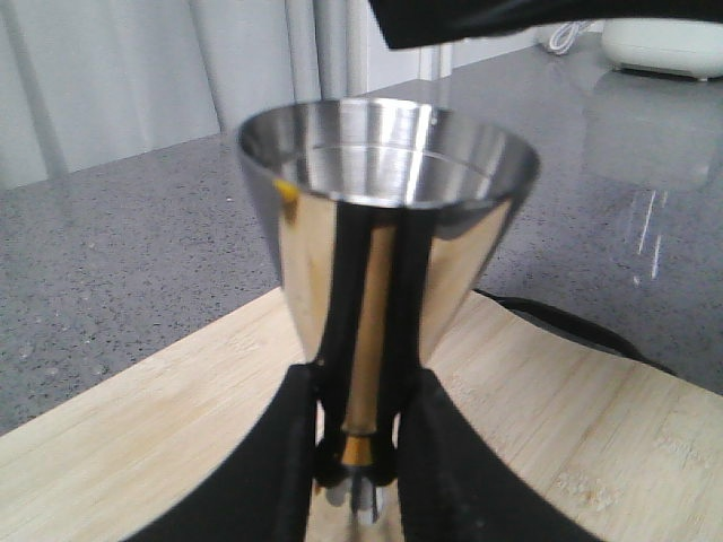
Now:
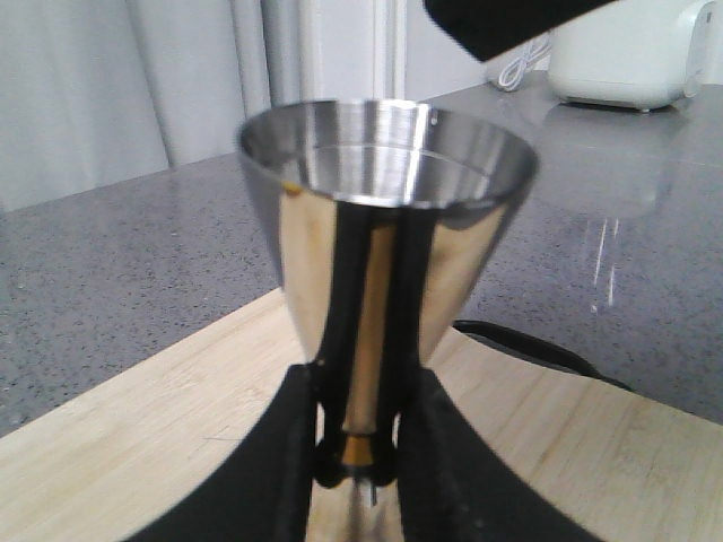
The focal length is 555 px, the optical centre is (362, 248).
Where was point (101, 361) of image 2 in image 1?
[169, 320]
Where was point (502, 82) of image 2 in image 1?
[552, 46]
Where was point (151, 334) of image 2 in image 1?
[214, 297]
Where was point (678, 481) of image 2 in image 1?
[715, 463]
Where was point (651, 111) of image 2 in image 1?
[709, 80]
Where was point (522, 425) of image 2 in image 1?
[566, 402]
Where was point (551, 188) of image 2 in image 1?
[601, 162]
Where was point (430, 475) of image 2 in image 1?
on the gripper
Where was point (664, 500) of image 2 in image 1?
[701, 480]
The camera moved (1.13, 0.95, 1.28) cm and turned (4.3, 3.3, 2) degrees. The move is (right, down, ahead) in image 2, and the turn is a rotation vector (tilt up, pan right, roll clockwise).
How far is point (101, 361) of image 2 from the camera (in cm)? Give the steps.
Same point in image 1: (169, 320)
Lens distortion: small
Corrected for the turn = (169, 320) rotated by (-4.3, -3.3, -2) degrees = (133, 372)
Disparity in x = 133 - 101 = 32 px
Pixels from centre = 133 - 362 = -229 px
Depth = (focal length · move right - pixels from centre · move ahead) / disparity = (555 · 1.13 - (-229) · 1.28) / 32 = (627.15 - (-293.12)) / 32 = 920.27 / 32 = 28.8 cm
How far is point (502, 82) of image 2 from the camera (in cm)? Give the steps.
Same point in image 1: (552, 46)
Lens distortion: small
Corrected for the turn = (552, 46) rotated by (-4.3, -3.3, -2) degrees = (507, 89)
Disparity in y = 89 - 82 = 7 px, too small to triangulate
Depth by eye ≈ 101.5 cm
